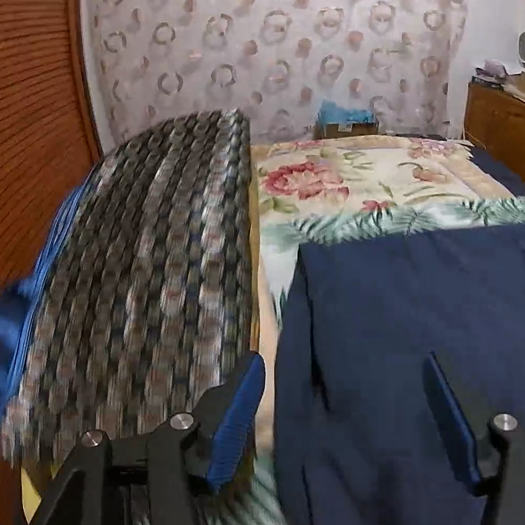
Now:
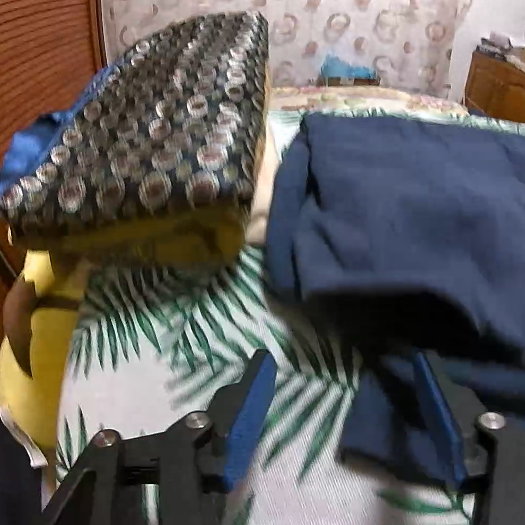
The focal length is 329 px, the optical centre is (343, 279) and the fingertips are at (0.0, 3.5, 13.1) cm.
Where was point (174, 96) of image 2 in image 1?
[143, 278]
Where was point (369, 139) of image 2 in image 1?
[376, 278]
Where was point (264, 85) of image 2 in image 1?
[249, 226]
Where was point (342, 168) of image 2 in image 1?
[349, 340]
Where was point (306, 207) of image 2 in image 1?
[313, 410]
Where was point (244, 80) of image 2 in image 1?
[223, 243]
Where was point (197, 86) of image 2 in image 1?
[168, 261]
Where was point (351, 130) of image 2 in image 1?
[355, 265]
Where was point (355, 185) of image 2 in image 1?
[364, 364]
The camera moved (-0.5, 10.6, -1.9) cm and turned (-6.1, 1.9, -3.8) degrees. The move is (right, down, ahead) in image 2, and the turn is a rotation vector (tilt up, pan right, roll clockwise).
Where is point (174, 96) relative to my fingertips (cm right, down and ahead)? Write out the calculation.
Same point in image 1: (143, 278)
Lens distortion: too large to triangulate
Depth by eye ~ 18.9 cm
Right of the camera ~ -12.3 cm
Down from the camera ~ -13.3 cm
Offset = (right, down, depth) - fingertips = (-12.3, -13.3, 18.9) - (0.0, 3.5, 13.1) = (-12.3, -16.8, 5.8) cm
Is that point where the fingertips would close? no
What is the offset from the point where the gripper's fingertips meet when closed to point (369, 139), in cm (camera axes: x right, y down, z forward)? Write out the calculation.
Same point in image 1: (376, 278)
Lens distortion: too large to triangulate
Depth by eye ~ 26.1 cm
Right of the camera ~ 2.2 cm
Down from the camera ~ -11.9 cm
Offset = (right, down, depth) - fingertips = (2.2, -11.9, 26.1) - (0.0, 3.5, 13.1) = (2.2, -15.4, 13.0) cm
Is that point where the fingertips would close? no
